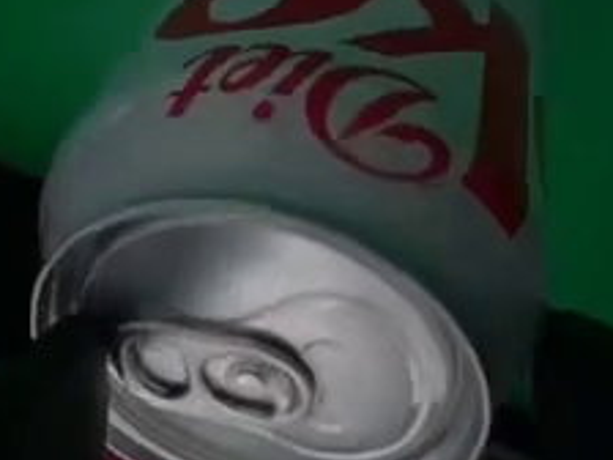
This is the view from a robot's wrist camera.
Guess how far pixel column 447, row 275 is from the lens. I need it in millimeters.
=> 97 mm
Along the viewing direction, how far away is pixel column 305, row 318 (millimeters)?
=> 104 mm
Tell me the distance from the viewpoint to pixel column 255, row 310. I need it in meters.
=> 0.105 m
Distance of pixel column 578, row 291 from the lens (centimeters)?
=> 24.8 cm
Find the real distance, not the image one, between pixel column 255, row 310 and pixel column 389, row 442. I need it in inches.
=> 1.0 in
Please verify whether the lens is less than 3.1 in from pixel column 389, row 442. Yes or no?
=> no
